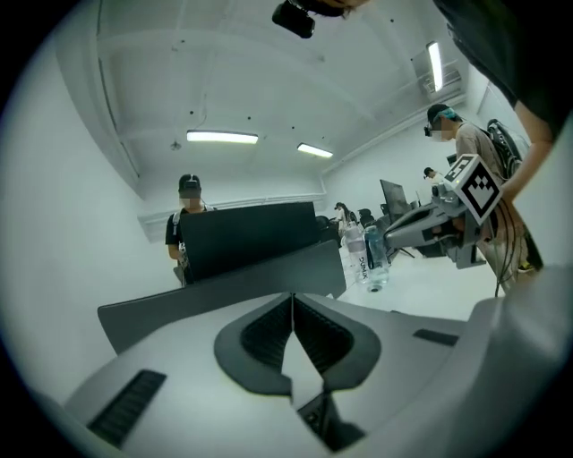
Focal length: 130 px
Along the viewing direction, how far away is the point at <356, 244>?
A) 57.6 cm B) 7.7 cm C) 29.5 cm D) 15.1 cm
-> A
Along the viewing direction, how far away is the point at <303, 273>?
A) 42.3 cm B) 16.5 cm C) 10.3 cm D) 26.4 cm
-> A
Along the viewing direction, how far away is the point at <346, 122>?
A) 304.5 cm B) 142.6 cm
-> A
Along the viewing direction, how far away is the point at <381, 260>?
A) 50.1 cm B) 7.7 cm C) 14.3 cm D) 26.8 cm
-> A
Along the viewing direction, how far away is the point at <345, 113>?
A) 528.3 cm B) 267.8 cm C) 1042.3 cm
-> B
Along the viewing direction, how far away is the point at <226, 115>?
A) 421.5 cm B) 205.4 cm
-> B
